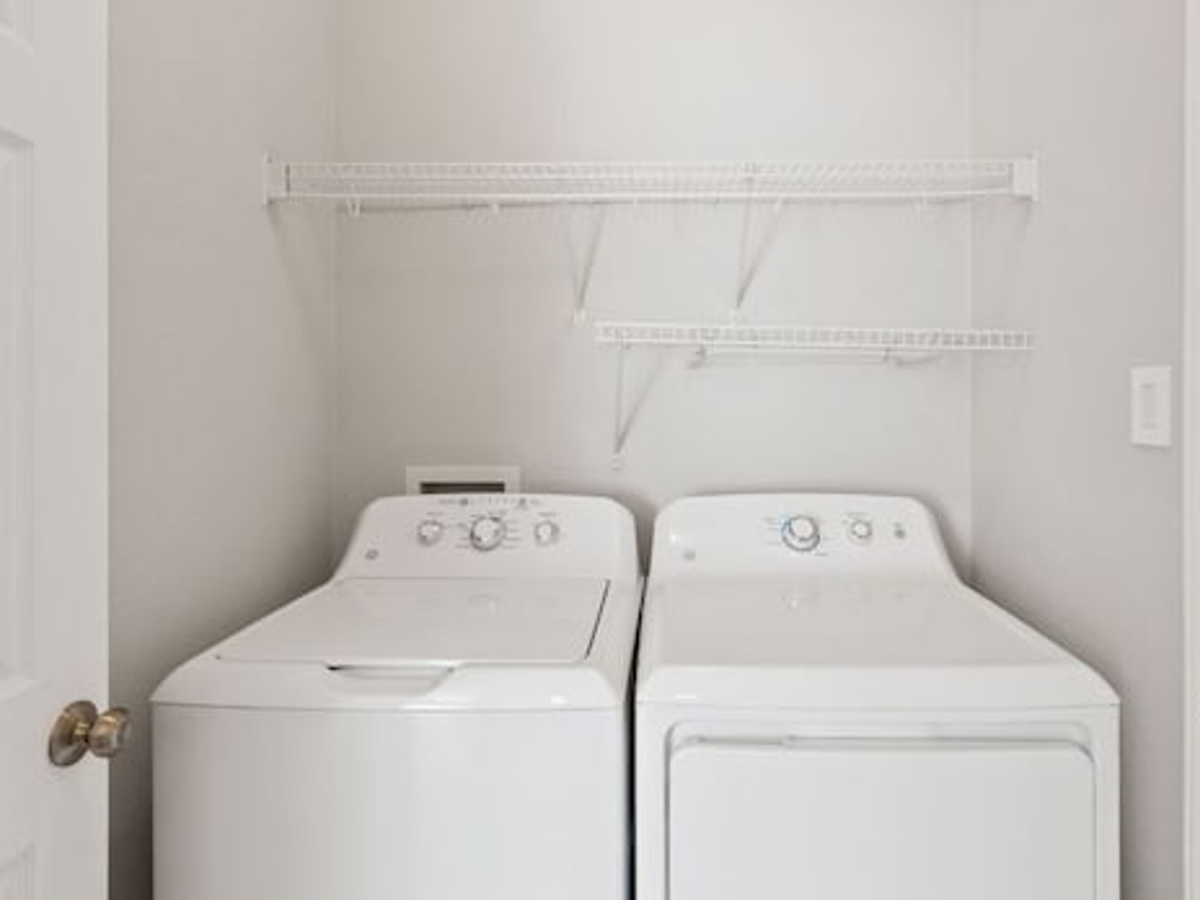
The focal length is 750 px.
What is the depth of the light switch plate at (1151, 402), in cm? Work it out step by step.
Edge pixels: (1151, 365), (1151, 447)
True span ≈ 12.4 cm
Span in pixels = 447 - 365 = 82 px
Depth = focal length × true span / span in pixels = 750 × 12.4 / 82 = 113.4 cm
